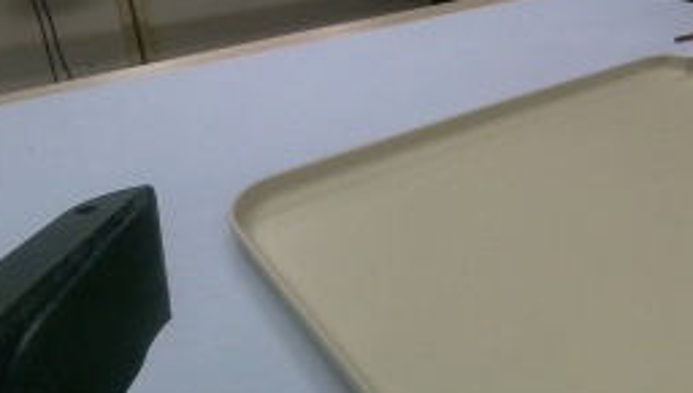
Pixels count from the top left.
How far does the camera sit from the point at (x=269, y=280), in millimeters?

253 mm.

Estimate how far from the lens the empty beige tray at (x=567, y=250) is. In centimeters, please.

26.5 cm.

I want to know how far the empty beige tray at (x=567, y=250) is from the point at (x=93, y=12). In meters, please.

1.428 m.

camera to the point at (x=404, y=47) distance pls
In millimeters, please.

521 mm.

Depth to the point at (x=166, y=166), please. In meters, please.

0.356 m.

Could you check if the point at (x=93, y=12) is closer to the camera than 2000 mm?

Yes.

